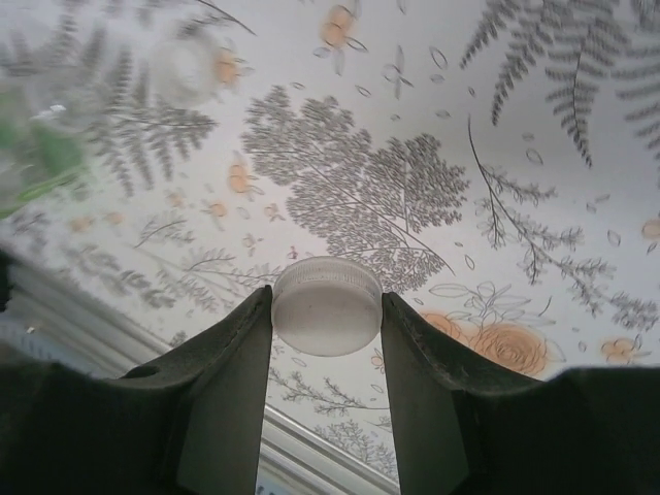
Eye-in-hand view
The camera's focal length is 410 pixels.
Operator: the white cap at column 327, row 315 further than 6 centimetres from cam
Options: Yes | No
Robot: Yes
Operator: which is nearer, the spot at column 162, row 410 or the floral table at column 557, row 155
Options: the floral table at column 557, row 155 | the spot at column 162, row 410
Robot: the spot at column 162, row 410
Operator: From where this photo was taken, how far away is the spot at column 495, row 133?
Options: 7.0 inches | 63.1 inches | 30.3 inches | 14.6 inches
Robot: 7.0 inches
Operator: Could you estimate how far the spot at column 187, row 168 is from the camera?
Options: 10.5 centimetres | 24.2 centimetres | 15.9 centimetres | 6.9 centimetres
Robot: 24.2 centimetres
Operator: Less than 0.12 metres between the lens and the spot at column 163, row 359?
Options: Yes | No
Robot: Yes
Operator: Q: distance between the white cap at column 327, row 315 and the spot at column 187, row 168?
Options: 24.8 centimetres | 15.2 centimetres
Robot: 15.2 centimetres
